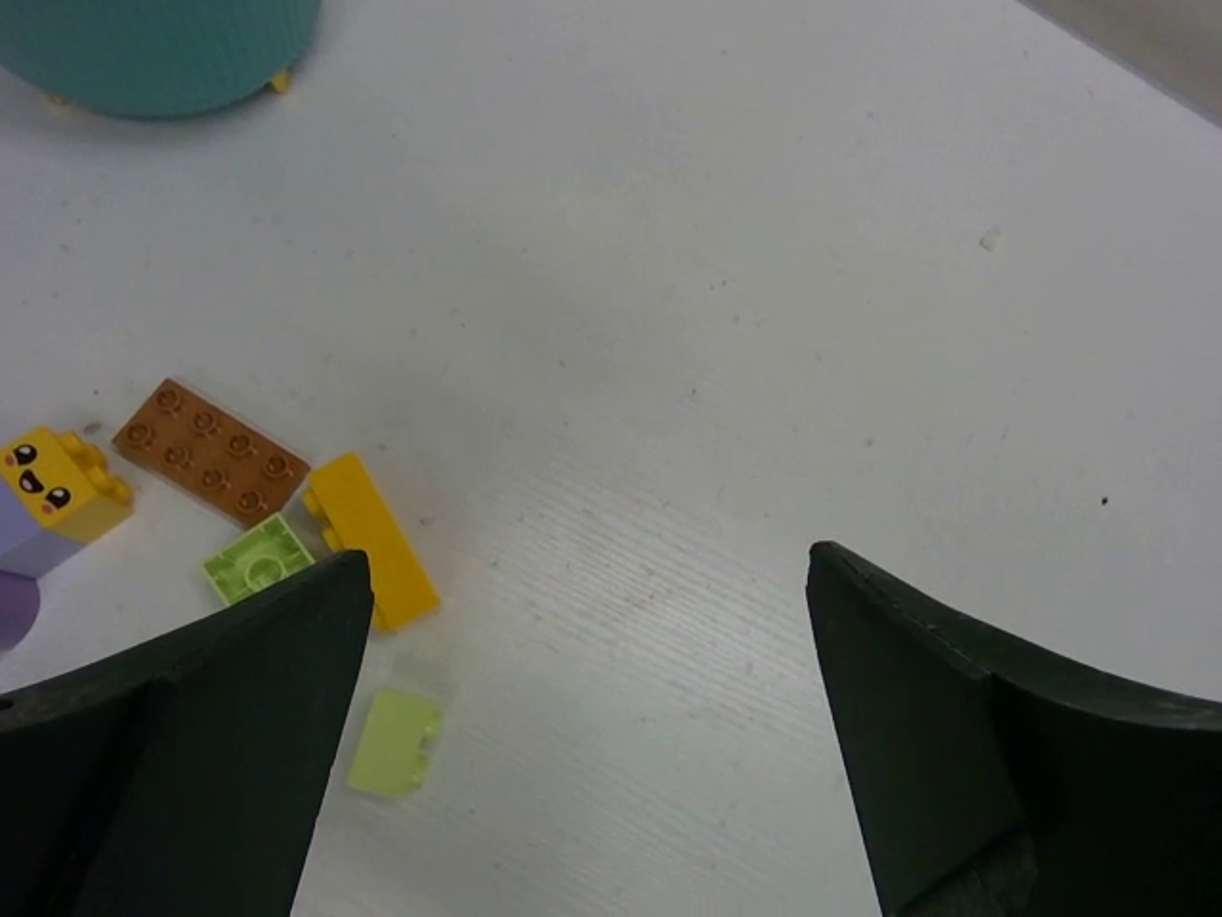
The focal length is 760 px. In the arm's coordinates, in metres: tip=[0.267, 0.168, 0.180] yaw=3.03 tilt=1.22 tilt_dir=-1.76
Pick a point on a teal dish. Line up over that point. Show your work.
Teal dish: pixel (134, 58)
Spot straight below the gripper: (523, 646)
Error right in the picture ~ -0.155 m
Error up in the picture ~ 0.204 m
Picture right, in the arm's axes = (cos(yaw), sin(yaw)) = (cos(3.03), sin(3.03)) = (-0.994, 0.111)
Picture up, in the arm's axes = (-sin(yaw), cos(yaw)) = (-0.111, -0.994)
Move = error right * picture right + error up * picture up = -0.155 * (-0.994, 0.111) + 0.204 * (-0.111, -0.994) = (0.131, -0.220) m
New position = tip + move = (0.267, 0.168) + (0.131, -0.220) = (0.398, -0.052) m
Distance to move = sqrt(0.131**2 + (-0.220)**2) = 0.256 m
Already lined up (within 0.02 m)? 0.256 >= 0.02, so no
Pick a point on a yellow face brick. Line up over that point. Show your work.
Yellow face brick: pixel (58, 476)
Spot straight below the gripper: (523, 646)
Error right in the picture ~ -0.160 m
Error up in the picture ~ 0.050 m
Picture right, in the arm's axes = (cos(yaw), sin(yaw)) = (cos(3.03), sin(3.03)) = (-0.994, 0.111)
Picture up, in the arm's axes = (-sin(yaw), cos(yaw)) = (-0.111, -0.994)
Move = error right * picture right + error up * picture up = -0.160 * (-0.994, 0.111) + 0.050 * (-0.111, -0.994) = (0.153, -0.067) m
New position = tip + move = (0.267, 0.168) + (0.153, -0.067) = (0.420, 0.101) m
Distance to move = sqrt(0.153**2 + (-0.067)**2) = 0.167 m
Already lined up (within 0.02 m)? 0.167 >= 0.02, so no
